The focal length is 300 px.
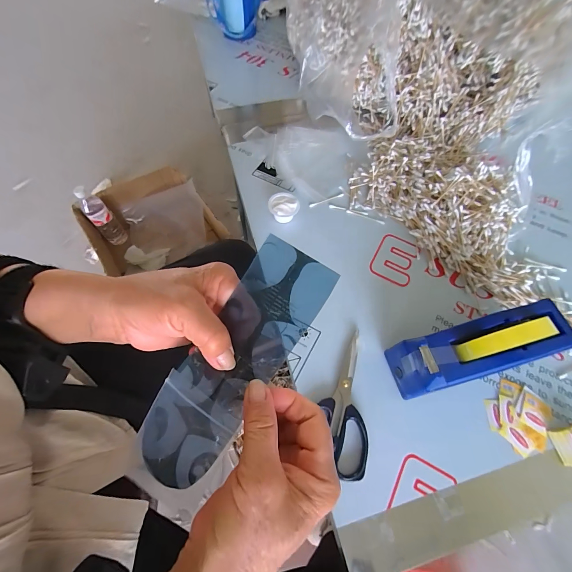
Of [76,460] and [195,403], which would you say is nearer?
[195,403]

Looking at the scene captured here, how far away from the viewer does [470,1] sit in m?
0.480

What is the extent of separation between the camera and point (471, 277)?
0.487m

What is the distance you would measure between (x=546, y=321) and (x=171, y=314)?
1.271 ft

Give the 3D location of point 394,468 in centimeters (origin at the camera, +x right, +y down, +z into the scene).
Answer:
(13.7, 23.2, 37.6)

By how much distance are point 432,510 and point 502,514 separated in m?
0.084

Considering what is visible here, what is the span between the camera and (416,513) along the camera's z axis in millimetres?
357

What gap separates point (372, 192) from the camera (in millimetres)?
557

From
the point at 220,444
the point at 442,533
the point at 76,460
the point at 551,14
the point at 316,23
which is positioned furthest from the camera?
the point at 316,23

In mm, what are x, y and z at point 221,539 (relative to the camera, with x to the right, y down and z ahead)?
(-32, 128, 150)

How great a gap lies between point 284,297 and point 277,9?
1.030 metres

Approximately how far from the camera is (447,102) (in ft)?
1.928

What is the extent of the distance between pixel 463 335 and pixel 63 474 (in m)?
0.430

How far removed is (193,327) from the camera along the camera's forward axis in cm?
19.2

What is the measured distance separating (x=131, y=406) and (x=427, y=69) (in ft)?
2.467

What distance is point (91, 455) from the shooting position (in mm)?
265

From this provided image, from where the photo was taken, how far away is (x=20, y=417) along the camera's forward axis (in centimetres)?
19.4

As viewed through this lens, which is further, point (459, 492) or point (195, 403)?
point (459, 492)

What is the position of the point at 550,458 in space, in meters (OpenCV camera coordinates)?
(0.344, 0.225, 0.386)

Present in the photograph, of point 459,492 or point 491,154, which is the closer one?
point 459,492

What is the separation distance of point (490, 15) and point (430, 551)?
2.514 ft

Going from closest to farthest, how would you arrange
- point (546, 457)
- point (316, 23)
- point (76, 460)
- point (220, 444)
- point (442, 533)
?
1. point (220, 444)
2. point (76, 460)
3. point (442, 533)
4. point (546, 457)
5. point (316, 23)

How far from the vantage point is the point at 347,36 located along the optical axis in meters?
0.566
